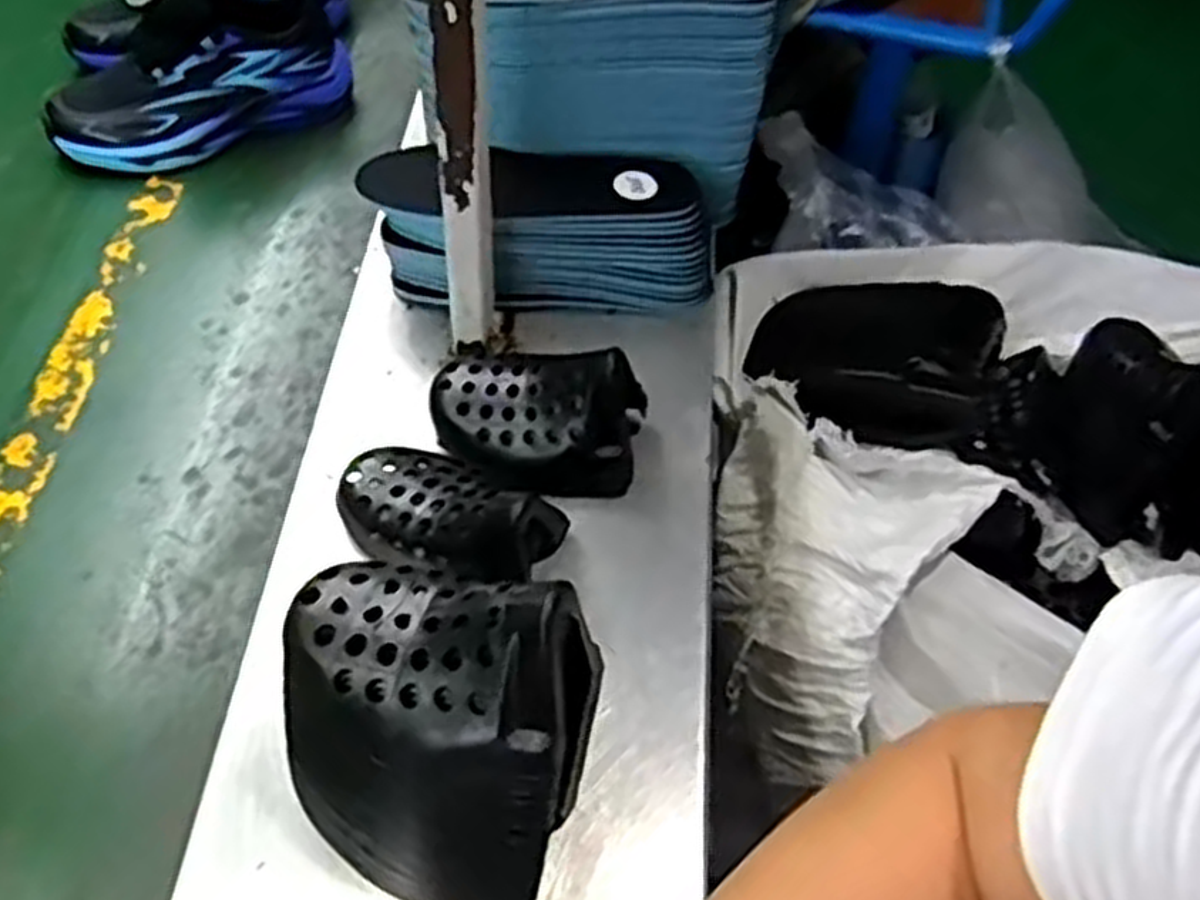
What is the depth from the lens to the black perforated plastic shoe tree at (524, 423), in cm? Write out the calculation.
Opposite edges: (428, 407), (647, 407)
Real size across the line of sight ≈ 12.4 cm
Apparent size = 647 - 428 = 219 px
Focal length ≈ 1070 px
Distance from the camera = focal length · real size / apparent size = 1070 · 12.4 / 219 = 60.6 cm
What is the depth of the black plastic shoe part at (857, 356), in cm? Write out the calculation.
Opposite edges: (751, 337), (997, 366)
Real size across the line of sight ≈ 18.3 cm
Apparent size = √((997 - 751)² + (366 - 337)²) = 248 px
Distance from the camera = focal length · real size / apparent size = 1070 · 18.3 / 248 = 79.0 cm
